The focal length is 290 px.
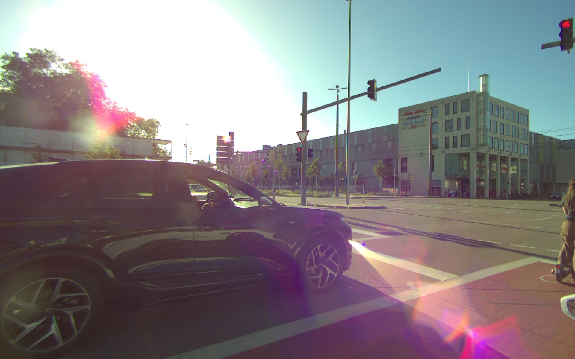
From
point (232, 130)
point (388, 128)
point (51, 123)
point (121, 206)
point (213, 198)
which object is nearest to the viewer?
point (121, 206)

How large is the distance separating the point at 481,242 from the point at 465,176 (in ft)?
253

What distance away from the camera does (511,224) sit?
10.9 meters

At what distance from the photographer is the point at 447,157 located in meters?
64.0

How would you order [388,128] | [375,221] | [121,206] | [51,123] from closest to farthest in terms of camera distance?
[121,206], [375,221], [51,123], [388,128]

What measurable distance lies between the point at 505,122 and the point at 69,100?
88332mm

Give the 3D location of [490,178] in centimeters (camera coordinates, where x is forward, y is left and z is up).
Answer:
(7419, -5068, 78)

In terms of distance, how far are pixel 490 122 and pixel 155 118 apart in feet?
242

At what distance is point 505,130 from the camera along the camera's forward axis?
68.4 m

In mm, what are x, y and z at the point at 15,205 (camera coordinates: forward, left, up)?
(2450, 2283, -187)

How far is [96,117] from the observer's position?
52.7 metres

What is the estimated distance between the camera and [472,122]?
6022 cm

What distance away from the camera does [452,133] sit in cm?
6327

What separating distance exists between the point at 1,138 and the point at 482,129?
256 ft

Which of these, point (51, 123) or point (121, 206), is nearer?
point (121, 206)

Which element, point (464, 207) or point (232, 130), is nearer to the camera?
point (464, 207)

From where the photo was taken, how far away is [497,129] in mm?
66065

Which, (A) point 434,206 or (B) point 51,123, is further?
(B) point 51,123

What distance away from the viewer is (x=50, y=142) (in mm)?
39289

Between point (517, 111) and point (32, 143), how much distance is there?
95158 mm

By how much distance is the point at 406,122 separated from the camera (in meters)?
71.8

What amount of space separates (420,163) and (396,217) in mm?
62833

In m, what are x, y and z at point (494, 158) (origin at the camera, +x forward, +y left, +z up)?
(65.67, -45.55, 4.92)
